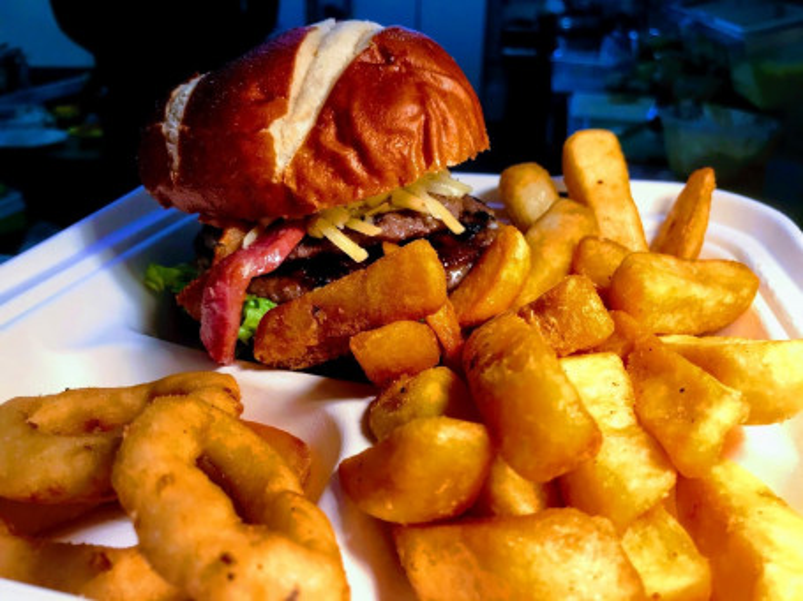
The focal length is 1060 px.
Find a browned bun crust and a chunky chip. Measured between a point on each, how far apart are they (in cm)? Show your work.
Browned bun crust: at (341, 147), depth ~ 34.0 cm
Chunky chip: at (352, 307), depth ~ 31.5 cm
Offset across the image ~ 5.1 cm
Depth offset = 34.0 - 31.5 = 2.5 cm
Total distance = sqrt(offset across the image**2 + depth offset**2) = sqrt(5.1**2 + 2.5**2) = 5.7 cm
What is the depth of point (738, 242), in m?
0.395
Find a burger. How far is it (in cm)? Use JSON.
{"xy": [316, 168], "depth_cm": 34.1}
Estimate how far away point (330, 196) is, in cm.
34.4
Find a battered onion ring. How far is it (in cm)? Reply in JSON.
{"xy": [210, 515], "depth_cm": 23.9}
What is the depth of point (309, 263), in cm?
36.1
